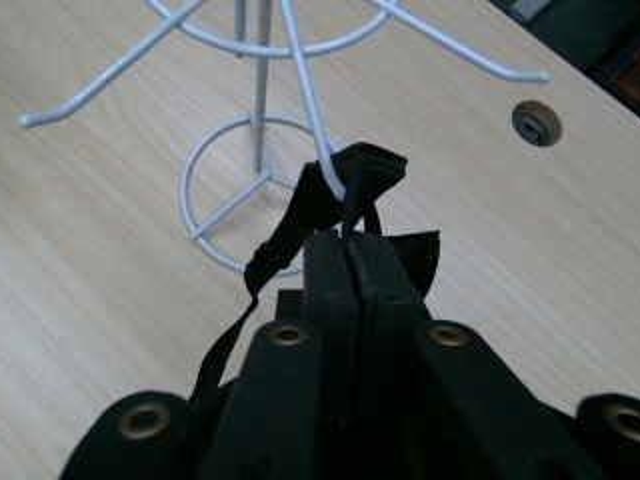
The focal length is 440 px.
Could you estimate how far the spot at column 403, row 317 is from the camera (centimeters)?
7.9 cm.
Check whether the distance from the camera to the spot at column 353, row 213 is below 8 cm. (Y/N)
N.
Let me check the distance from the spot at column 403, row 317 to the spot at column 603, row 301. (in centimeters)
35.5 cm.
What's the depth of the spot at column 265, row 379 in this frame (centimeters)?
6.2 cm.
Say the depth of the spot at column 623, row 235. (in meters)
0.382 m.
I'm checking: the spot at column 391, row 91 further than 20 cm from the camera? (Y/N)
Y.
